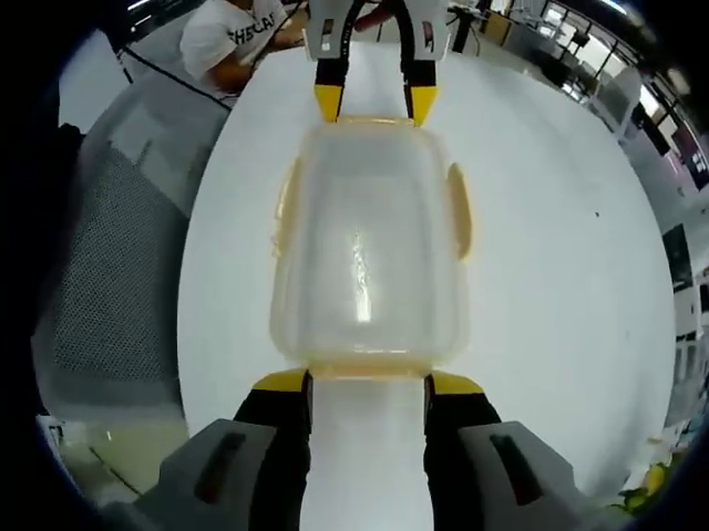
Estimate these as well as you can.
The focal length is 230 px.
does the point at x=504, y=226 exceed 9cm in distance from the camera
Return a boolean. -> true
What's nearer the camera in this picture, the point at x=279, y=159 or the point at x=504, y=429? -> the point at x=504, y=429
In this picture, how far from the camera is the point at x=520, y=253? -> about 20.8cm
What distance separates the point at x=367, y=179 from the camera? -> about 20.9cm
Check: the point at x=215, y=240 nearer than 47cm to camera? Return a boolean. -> true
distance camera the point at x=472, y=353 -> about 18.0cm
